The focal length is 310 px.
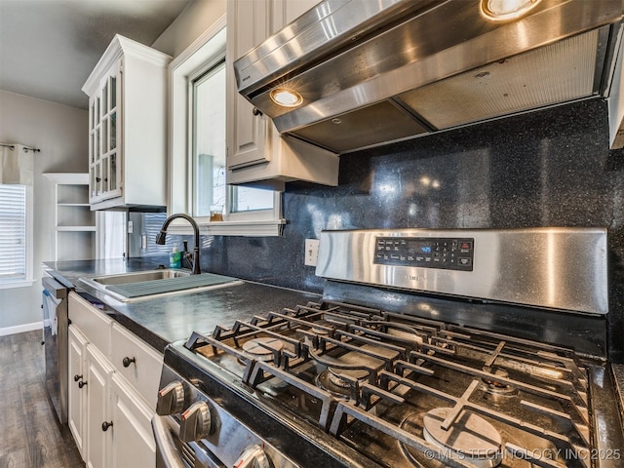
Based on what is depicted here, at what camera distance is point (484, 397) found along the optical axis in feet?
1.62

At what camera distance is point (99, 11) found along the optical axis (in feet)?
7.20

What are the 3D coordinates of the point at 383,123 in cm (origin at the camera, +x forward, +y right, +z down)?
(88, 20, -32)

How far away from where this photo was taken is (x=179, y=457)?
2.07 ft

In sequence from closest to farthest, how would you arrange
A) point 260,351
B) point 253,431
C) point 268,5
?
1. point 253,431
2. point 260,351
3. point 268,5

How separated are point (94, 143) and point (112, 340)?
2242 mm

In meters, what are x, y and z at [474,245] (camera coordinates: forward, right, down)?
(0.78, 0.41, 0.03)

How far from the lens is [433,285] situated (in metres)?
0.82

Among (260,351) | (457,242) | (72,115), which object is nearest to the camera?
(260,351)

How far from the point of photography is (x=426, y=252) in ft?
2.78

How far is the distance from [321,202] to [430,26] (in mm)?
746

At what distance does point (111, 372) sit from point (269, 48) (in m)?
1.12

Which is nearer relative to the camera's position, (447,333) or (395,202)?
(447,333)

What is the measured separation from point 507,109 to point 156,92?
2229 millimetres

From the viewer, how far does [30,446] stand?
1675 millimetres

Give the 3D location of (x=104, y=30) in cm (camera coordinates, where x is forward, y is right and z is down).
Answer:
(244, -163, -160)

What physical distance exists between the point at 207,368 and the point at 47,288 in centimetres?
188

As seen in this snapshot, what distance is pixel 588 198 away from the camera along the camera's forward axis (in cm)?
70

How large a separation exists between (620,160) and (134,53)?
2.53 m

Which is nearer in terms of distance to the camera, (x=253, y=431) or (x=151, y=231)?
(x=253, y=431)

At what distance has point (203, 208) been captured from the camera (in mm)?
2201

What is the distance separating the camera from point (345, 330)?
733mm
